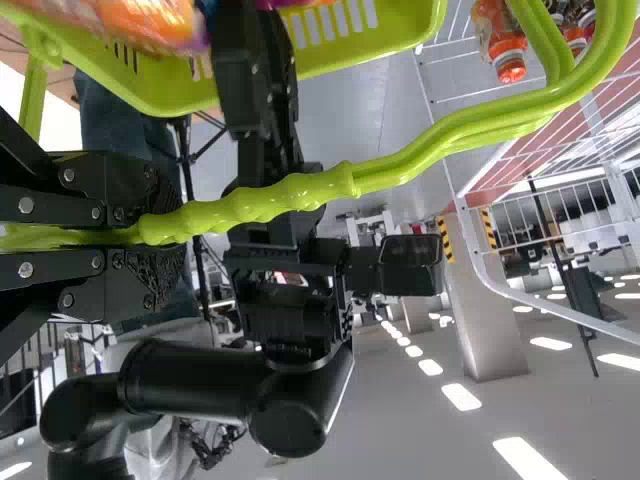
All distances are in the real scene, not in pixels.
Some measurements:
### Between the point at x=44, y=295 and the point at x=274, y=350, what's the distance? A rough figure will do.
approximately 23 centimeters

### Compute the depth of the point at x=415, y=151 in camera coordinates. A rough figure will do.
approximately 18 centimeters

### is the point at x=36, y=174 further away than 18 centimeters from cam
no

